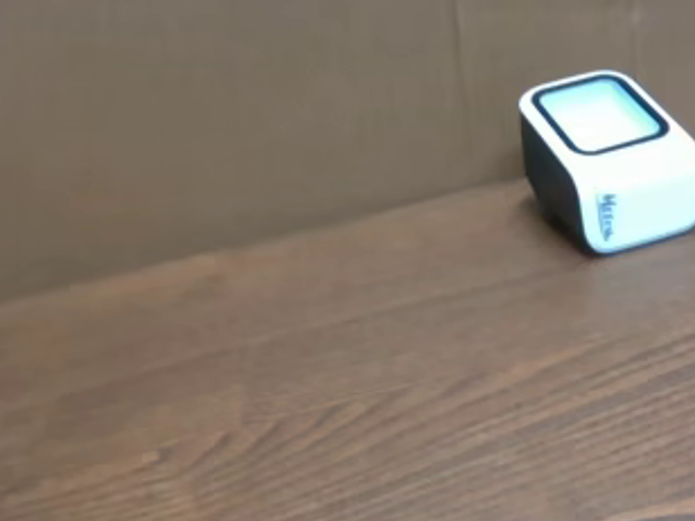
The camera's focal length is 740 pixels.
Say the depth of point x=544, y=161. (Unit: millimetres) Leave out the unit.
511

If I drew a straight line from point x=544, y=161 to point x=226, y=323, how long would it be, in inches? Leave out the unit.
9.8

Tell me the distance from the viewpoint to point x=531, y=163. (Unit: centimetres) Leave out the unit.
54.2

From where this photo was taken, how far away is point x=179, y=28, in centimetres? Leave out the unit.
55.4

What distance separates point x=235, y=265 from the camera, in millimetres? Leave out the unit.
591

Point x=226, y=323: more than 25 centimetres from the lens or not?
Yes

